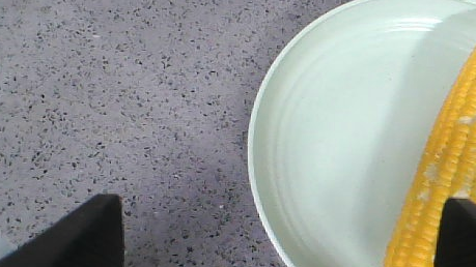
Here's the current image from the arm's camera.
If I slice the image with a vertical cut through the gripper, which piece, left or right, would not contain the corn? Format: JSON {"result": "left"}
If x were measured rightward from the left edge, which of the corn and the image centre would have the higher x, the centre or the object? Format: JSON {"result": "the object"}
